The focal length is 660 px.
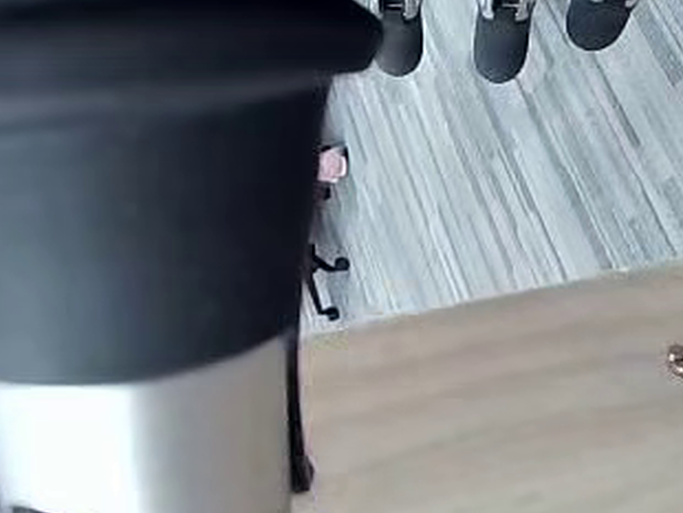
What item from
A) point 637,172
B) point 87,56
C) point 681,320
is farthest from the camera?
point 637,172

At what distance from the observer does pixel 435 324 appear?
0.690 ft

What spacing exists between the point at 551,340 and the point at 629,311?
0.032 m

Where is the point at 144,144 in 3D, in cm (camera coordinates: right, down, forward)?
(-1.5, -0.9, 5.3)

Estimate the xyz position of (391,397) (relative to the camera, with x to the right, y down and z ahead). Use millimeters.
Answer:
(15, 41, 194)

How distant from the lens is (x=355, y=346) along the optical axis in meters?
0.204

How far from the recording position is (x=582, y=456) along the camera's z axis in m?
0.186

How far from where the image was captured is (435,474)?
0.181 meters

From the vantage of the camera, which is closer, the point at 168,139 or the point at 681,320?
the point at 168,139

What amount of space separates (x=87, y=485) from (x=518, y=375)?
6.25 inches

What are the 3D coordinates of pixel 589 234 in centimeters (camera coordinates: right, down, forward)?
(41.0, -3.5, 106.9)

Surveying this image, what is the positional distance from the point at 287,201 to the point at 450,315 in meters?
0.158

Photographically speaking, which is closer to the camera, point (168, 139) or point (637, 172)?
point (168, 139)

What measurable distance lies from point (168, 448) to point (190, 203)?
22 millimetres

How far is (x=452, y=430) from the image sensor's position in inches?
7.43

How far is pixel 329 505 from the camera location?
0.175 metres

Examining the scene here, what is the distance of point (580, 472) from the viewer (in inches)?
7.20

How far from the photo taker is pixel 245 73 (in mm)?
53

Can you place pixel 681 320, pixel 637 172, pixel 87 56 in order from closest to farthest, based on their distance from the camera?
pixel 87 56, pixel 681 320, pixel 637 172

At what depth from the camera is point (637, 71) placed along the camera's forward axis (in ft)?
3.066

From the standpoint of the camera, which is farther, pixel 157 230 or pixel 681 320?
pixel 681 320

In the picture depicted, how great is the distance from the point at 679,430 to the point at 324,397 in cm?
10.7

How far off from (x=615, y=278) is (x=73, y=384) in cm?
20.4
